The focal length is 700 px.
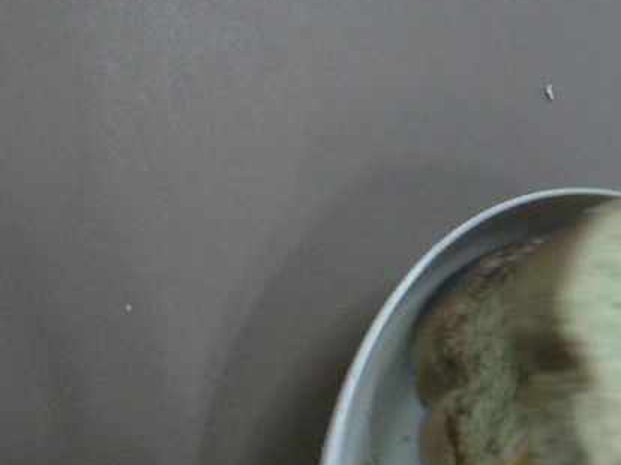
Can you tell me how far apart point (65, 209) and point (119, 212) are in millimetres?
13

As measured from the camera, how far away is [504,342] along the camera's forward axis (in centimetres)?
15.6

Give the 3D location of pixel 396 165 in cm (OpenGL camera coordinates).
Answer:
(2.7, 2.1, -22.2)

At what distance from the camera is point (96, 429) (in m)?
0.157

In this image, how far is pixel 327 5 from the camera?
0.727 ft

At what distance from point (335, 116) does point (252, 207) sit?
0.142ft

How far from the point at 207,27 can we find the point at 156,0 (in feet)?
0.053

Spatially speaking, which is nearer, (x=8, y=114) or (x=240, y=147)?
(x=8, y=114)

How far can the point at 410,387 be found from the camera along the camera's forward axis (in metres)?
0.187

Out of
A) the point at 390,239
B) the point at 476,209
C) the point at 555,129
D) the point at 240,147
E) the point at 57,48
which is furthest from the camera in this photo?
the point at 555,129

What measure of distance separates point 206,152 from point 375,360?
0.233 ft

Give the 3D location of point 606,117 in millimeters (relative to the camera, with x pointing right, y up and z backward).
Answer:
(118, 46, -285)

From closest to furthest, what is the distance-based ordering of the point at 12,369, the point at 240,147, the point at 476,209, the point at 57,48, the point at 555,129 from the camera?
the point at 12,369 < the point at 57,48 < the point at 240,147 < the point at 476,209 < the point at 555,129

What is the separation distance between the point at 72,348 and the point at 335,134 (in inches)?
3.91

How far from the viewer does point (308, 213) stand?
200mm

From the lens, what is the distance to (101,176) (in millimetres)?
170

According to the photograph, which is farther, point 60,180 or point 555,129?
point 555,129

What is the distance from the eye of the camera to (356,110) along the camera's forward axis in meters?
0.218

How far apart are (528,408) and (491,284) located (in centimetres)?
3.2

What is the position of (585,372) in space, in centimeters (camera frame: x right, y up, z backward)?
(5.4, -2.7, -14.2)

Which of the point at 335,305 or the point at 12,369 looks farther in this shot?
the point at 335,305

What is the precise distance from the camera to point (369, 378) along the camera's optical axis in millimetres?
182

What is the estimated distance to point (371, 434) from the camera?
18.2cm
